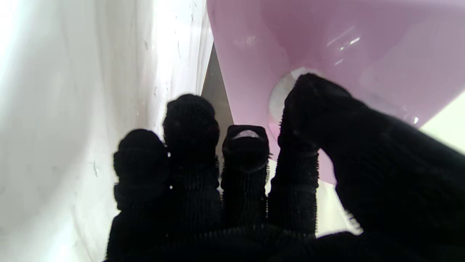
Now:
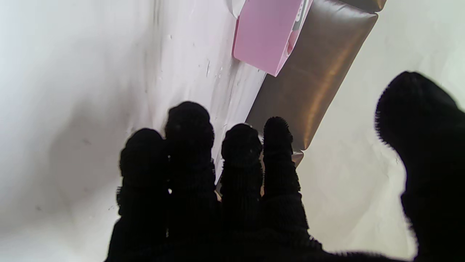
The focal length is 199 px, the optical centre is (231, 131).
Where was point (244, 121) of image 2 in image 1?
hidden
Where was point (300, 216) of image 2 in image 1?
on the gripper
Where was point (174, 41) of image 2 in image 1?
[13, 186]
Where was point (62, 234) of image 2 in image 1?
out of view
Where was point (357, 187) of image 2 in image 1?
hidden
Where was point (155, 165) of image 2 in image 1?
on the gripper
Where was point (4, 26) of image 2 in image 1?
out of view
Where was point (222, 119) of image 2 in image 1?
hidden
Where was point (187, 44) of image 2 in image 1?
[43, 173]
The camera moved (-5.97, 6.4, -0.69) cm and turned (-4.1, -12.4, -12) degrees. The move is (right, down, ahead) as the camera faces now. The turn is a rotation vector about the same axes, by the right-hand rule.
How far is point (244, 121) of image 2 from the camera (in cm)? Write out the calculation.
Match in image 1: hidden, so can't triangulate
Depth by eye: about 55.8 cm
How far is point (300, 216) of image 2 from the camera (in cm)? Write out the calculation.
Match in image 1: it moves with the camera, so can't triangulate
Depth by eye: about 10.7 cm
